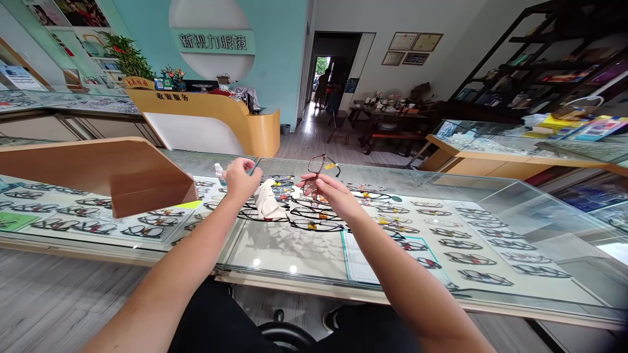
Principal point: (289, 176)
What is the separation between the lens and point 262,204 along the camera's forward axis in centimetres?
41.7

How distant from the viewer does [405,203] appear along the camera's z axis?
77.5 centimetres

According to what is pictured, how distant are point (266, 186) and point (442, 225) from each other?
0.83m

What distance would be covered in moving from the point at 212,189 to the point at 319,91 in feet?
20.02

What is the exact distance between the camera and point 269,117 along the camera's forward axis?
1.86 meters

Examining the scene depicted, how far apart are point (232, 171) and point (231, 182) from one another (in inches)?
1.45

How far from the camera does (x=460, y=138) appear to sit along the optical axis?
184.7 cm

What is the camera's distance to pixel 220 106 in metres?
1.61

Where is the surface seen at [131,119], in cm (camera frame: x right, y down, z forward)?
(-247.6, -118.4, 239.5)

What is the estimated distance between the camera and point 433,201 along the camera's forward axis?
32.01 inches

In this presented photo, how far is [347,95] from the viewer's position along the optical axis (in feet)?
13.71

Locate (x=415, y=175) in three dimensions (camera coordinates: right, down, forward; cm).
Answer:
(83.9, -0.3, 100.7)

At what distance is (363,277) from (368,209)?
1.191 ft

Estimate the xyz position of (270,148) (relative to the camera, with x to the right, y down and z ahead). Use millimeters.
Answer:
(-260, -529, 2185)

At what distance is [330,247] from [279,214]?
312 mm

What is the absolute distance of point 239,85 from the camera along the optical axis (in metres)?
2.79

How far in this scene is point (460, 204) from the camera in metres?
0.81

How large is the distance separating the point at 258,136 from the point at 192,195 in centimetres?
163.0
